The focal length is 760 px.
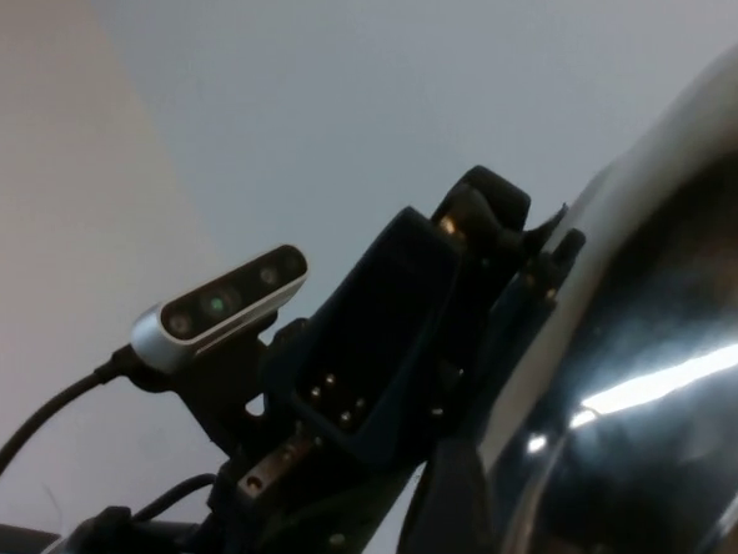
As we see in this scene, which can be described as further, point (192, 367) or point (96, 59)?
point (96, 59)

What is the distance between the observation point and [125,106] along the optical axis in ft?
2.40

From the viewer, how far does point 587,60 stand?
670 mm

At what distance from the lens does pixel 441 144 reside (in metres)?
0.70

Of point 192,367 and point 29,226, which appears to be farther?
point 29,226

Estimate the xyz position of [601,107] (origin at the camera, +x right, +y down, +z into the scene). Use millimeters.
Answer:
(205, -149, 673)

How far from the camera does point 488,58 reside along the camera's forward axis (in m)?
0.69

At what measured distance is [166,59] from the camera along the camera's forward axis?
2.389 feet

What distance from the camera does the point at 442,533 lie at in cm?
8.7

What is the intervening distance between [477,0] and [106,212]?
0.40 meters

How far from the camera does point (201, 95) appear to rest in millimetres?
726

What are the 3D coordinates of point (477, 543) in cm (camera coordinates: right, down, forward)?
(1.2, 3.0, 8.5)

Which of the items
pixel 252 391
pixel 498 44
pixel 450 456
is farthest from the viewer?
pixel 498 44

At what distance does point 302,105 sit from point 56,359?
1.094 feet

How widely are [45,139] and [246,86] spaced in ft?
0.63

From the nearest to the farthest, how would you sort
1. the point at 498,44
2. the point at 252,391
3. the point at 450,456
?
the point at 450,456 < the point at 252,391 < the point at 498,44

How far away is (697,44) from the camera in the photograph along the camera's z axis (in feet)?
2.15

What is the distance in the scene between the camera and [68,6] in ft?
2.36

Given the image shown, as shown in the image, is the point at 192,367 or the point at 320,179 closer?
the point at 192,367

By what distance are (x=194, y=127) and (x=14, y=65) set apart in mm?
170

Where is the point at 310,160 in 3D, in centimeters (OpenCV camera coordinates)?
(-5.5, -11.0, 71.6)

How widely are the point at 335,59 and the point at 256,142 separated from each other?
0.11 metres

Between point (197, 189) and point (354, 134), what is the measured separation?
15.9 centimetres
